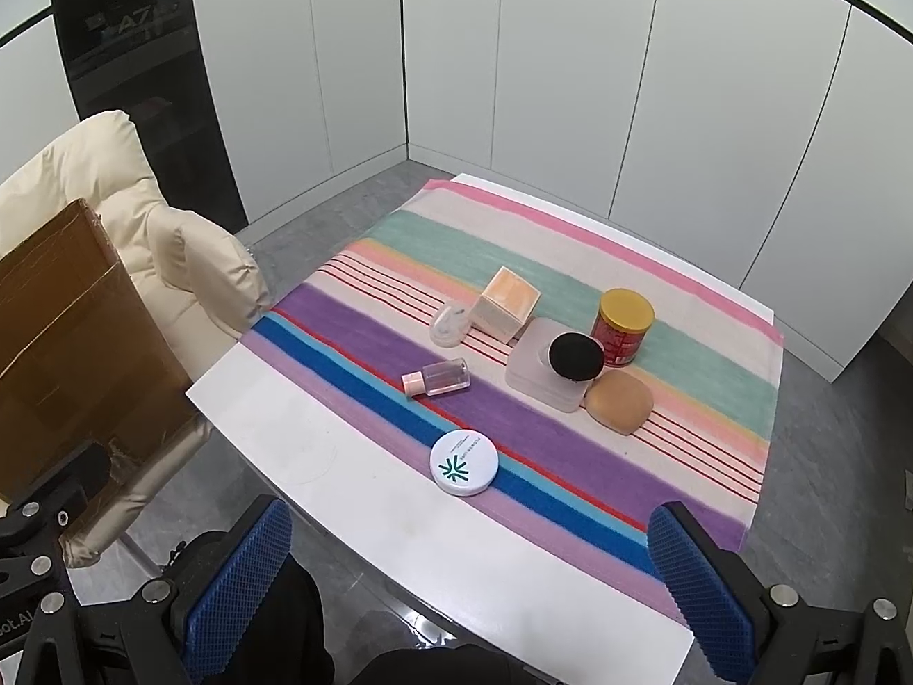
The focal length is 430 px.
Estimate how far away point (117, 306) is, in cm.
28.1
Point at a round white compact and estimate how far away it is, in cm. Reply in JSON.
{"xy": [463, 459], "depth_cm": 34.6}
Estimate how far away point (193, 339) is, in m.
0.499
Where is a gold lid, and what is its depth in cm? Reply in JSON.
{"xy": [624, 308], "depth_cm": 39.3}
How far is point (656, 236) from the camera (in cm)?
116.3
